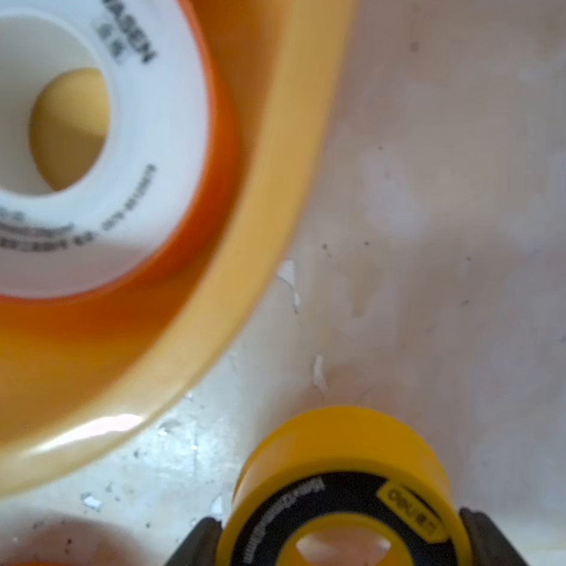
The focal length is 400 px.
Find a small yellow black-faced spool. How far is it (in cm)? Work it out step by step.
Pixel: (344, 473)
Edges: (219, 543), (469, 543)
Span in pixels = 469 - 219 = 250 px
True span ~ 5.1 cm
Distance = focal length * true span / span in pixels = 400 * 5.1 / 250 = 8.2 cm
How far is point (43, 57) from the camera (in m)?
0.090
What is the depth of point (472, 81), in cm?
10.2
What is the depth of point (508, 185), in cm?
10.6
